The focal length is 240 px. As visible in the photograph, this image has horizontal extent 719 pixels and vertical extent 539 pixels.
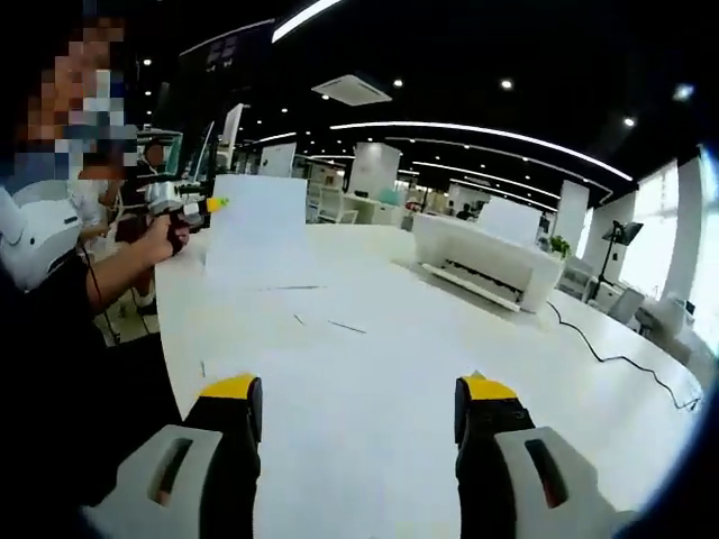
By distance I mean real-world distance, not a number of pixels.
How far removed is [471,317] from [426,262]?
280mm

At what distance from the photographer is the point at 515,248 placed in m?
0.446

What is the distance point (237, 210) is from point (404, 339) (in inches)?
15.90

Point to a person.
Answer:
(67, 258)

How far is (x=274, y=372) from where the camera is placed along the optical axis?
21.0 cm

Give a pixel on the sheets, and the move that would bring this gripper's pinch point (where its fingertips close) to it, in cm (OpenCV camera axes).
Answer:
(337, 326), offset (-3.9, 1.5, 18.3)

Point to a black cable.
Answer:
(612, 357)

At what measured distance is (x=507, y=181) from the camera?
467.1cm

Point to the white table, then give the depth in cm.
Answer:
(371, 449), 14.8 cm

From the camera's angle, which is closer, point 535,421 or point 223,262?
point 535,421

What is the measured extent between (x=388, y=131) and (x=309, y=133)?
1843 mm

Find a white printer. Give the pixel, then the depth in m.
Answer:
(489,261), 0.532 m

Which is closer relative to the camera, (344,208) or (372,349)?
(372,349)

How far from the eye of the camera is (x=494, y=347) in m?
0.316

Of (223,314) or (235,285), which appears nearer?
(223,314)

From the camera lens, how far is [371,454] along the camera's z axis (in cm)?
14.4

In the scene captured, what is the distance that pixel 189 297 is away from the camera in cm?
29.0

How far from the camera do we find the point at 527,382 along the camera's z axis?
236mm

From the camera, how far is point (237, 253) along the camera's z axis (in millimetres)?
433

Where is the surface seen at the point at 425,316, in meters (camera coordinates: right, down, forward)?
(0.113, 0.072, 0.385)

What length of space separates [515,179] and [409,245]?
5.647m

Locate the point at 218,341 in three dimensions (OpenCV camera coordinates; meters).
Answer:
(-0.158, 0.077, 0.226)
